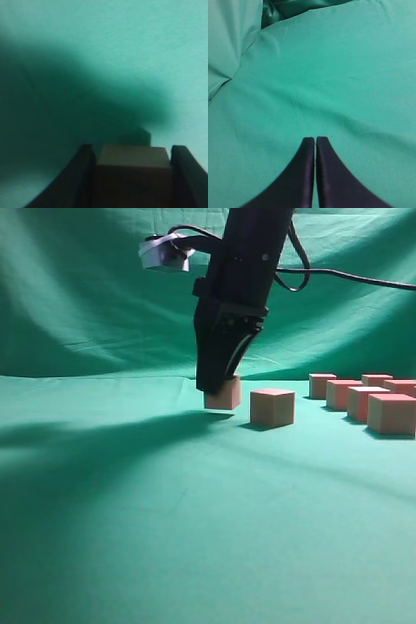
Given 300 millimetres, is the surface at 192,50 nearer the camera than that? Answer yes or no.
Yes
Determine whether the cube at 131,187 is positioned at a distance of less than 200 millimetres from the camera. Answer yes or no.
Yes
How much depth separates the surface at 82,181 from the surface at 165,99?
That's about 52 millimetres.
I want to know how far the surface at 1,151 is from the camera.
Depth: 153 millimetres.
How far apart are the surface at 1,151 and the cube at 131,187 in real space, point to point?
I get 76 millimetres.
